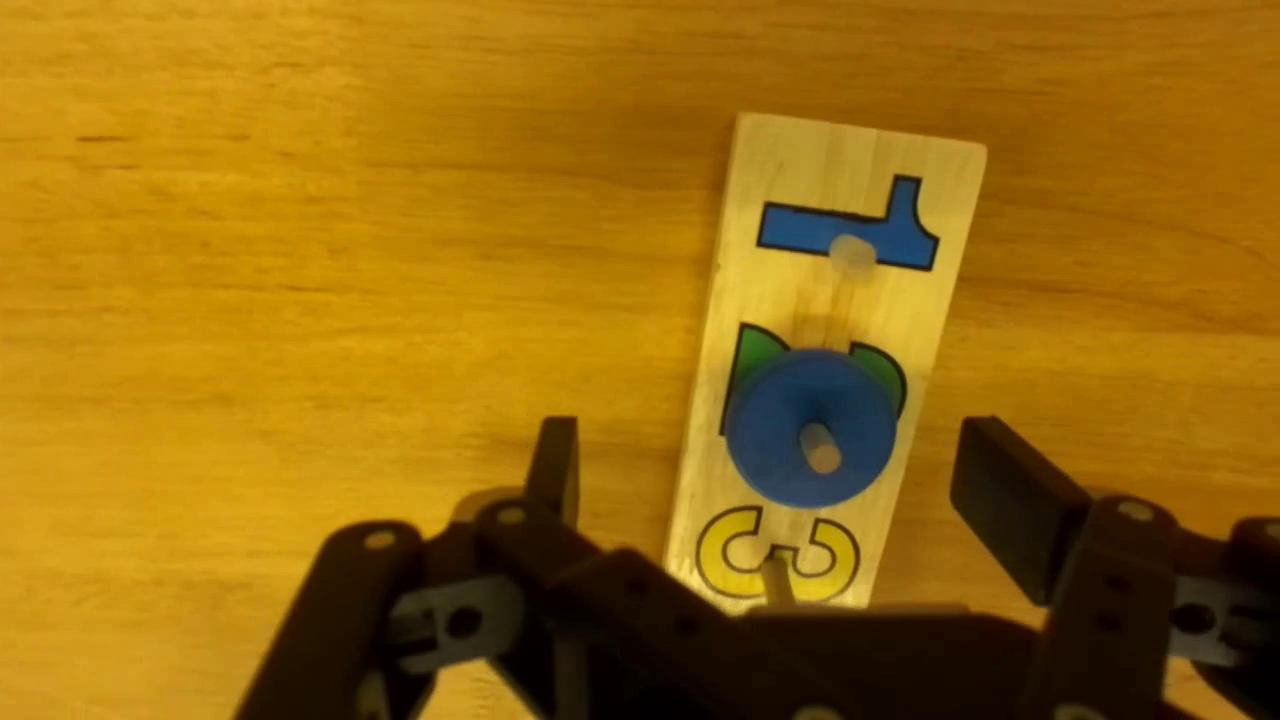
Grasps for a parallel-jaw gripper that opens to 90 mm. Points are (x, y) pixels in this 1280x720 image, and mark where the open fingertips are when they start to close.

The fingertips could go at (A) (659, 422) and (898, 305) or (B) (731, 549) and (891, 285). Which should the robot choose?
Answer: B

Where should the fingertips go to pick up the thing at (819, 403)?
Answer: [[695, 481], [926, 362]]

